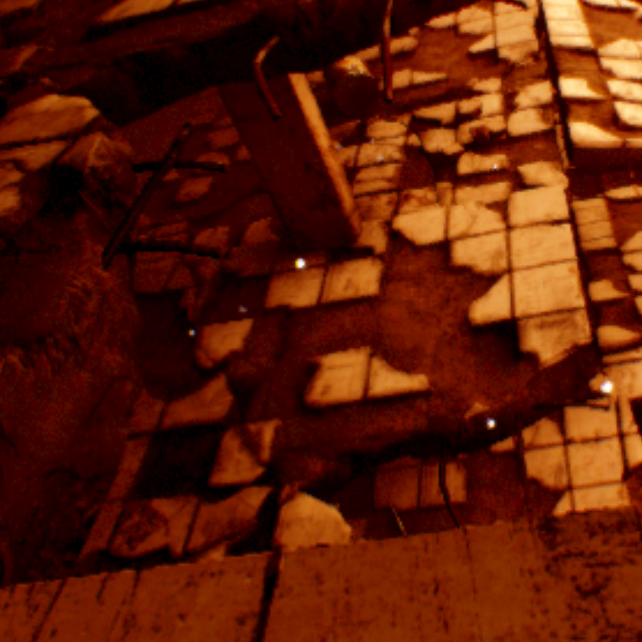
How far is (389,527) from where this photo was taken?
27.9 ft

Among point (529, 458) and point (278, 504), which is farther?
point (529, 458)

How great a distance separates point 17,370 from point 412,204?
5.62 metres

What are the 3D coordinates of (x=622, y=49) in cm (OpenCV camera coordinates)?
(373, -337, 832)

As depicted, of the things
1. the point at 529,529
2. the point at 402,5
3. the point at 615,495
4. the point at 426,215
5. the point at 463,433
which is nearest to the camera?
the point at 529,529

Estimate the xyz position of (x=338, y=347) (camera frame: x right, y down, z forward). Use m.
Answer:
(0.18, 0.18, 6.13)

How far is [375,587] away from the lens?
1.13 metres

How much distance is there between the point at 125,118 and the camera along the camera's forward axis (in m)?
3.62

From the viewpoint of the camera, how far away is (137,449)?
605cm

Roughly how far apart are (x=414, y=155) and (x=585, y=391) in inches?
135

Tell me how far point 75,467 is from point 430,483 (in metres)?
7.01

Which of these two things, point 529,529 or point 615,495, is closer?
point 529,529

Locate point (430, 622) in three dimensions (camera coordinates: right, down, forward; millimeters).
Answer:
(158, 398, 1058)

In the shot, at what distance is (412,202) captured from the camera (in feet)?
23.6

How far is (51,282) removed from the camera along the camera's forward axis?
2.24 meters

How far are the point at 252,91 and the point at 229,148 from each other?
11.5ft

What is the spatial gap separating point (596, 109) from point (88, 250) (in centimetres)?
664

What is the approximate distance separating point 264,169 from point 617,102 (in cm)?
396

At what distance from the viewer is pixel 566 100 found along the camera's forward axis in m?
7.58

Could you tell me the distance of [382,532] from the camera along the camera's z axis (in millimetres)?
8497

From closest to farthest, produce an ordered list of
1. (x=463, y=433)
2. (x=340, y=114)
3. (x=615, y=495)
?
(x=463, y=433) < (x=615, y=495) < (x=340, y=114)

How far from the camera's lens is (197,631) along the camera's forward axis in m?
1.20

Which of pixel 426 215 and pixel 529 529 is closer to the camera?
pixel 529 529
